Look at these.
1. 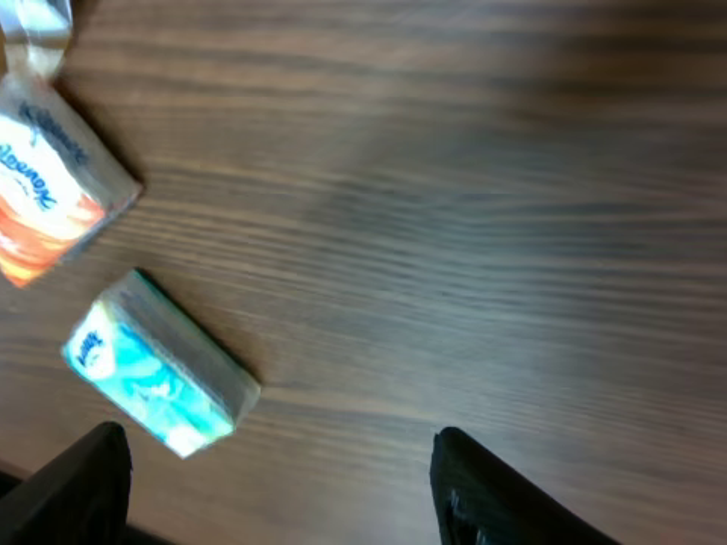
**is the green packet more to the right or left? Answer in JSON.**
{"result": "left"}

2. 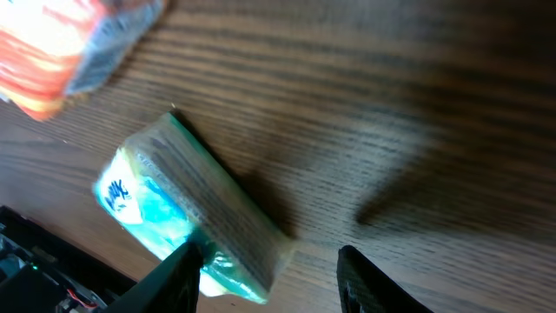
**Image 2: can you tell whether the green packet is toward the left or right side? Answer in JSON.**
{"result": "left"}

